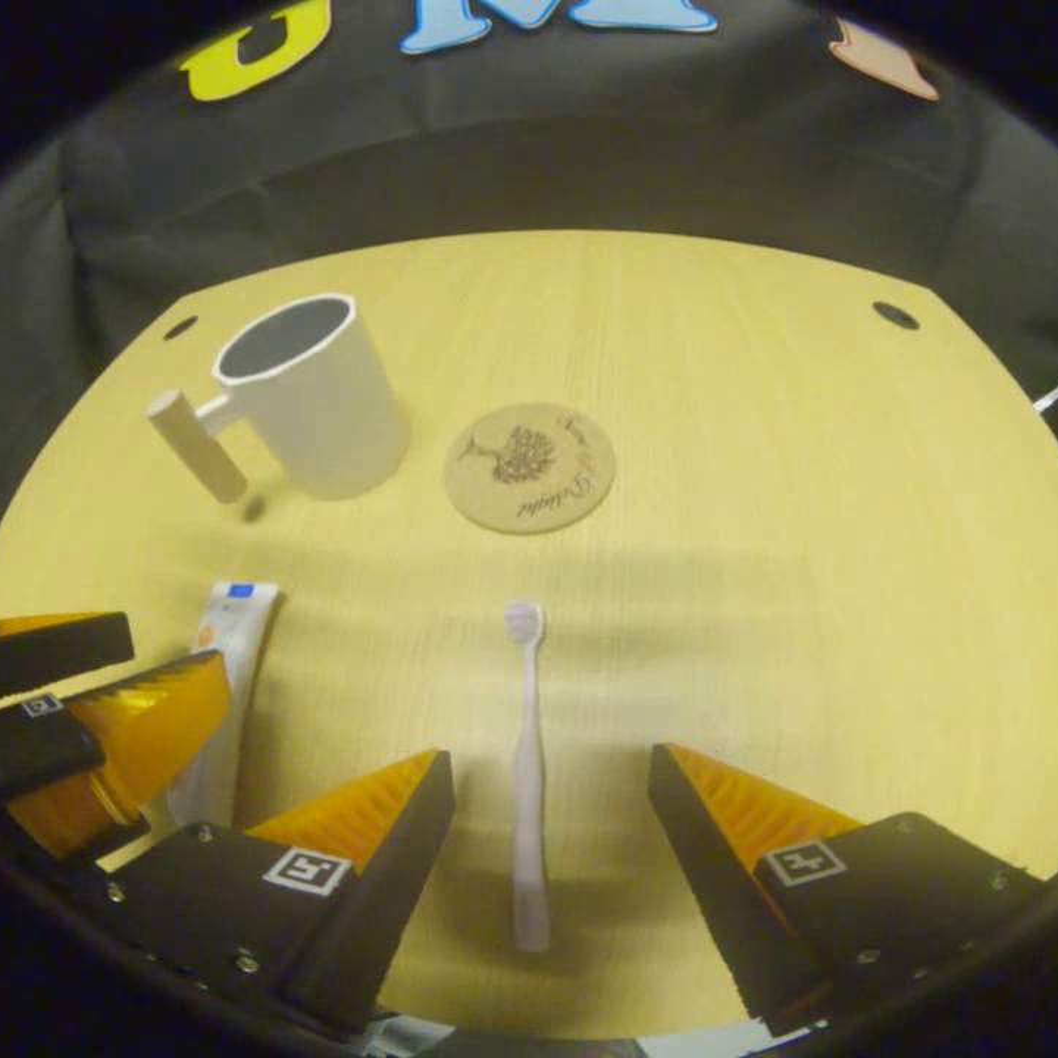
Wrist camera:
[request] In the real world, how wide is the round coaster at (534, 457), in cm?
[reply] 7.6 centimeters
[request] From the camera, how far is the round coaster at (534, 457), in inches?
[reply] 8.4 inches
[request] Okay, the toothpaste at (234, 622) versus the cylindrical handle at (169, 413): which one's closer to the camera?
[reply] The cylindrical handle
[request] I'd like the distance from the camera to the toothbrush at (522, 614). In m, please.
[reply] 0.179 meters
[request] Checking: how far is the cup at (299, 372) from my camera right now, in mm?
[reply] 143 millimeters
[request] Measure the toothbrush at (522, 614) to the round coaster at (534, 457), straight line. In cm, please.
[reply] 8.4 centimeters
